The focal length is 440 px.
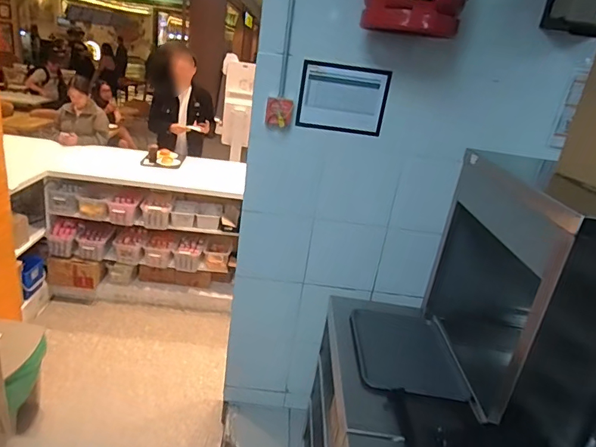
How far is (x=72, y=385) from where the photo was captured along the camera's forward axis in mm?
2186

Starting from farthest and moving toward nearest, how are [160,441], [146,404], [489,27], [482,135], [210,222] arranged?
[210,222]
[146,404]
[160,441]
[482,135]
[489,27]

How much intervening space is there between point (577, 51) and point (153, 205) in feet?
7.529

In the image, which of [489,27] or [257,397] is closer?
[489,27]

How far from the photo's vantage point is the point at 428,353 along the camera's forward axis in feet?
4.336

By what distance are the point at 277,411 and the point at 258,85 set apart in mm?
1429

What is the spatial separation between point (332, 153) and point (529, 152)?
708 mm

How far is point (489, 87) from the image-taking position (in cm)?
157.9

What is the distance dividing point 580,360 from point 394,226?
841 mm

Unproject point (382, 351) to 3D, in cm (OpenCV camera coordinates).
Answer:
(24.4, 37.0, 128.7)

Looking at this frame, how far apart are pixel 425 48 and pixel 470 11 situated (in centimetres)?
16.7

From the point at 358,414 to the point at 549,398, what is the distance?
0.434 meters

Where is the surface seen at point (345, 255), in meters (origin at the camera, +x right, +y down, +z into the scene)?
(0.191, 0.131, 1.783)

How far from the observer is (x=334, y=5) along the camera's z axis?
4.795ft

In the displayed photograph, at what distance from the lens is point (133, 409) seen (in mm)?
2061

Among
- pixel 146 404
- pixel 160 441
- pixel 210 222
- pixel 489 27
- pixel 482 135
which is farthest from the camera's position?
pixel 210 222

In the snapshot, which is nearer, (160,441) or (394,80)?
(394,80)

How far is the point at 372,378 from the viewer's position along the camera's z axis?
116.9 centimetres

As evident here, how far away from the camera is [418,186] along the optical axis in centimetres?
169.5

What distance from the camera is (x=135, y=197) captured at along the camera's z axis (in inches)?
109.67

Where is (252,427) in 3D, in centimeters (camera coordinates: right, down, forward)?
(-20.1, 89.2, 191.7)

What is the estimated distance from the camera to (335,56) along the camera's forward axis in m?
1.530

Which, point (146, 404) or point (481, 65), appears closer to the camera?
point (481, 65)
